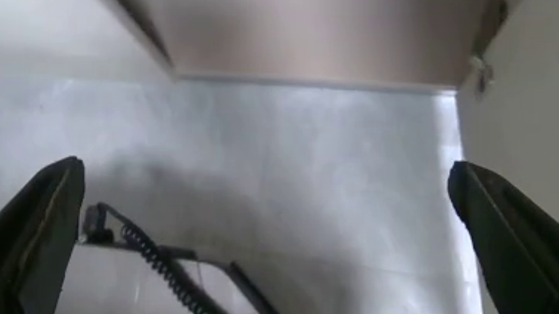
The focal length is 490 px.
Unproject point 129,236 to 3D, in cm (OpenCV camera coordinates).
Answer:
(-17.6, 9.3, 54.8)

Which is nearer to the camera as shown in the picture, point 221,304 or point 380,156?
point 221,304

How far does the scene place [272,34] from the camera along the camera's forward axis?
0.71 meters

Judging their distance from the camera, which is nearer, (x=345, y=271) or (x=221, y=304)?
(x=221, y=304)

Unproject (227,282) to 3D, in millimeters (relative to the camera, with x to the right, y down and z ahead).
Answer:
(-58, 138, 521)

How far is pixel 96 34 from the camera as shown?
55.1 cm

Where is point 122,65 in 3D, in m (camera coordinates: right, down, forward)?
(-0.219, -0.126, 0.659)

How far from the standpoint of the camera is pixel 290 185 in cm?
77.3

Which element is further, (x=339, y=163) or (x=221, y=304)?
(x=339, y=163)

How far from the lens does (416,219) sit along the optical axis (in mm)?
745

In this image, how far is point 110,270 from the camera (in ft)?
1.70

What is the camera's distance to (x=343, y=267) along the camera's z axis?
0.75 metres

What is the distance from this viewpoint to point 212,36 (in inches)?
28.47

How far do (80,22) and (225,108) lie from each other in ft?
1.03

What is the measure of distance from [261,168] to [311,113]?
118 millimetres

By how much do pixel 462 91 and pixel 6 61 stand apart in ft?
2.07

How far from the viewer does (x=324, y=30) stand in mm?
702

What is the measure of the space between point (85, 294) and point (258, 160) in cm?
35.4

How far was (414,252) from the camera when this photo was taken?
73.9 centimetres

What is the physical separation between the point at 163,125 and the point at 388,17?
1.277ft

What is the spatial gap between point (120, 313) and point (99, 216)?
128 millimetres
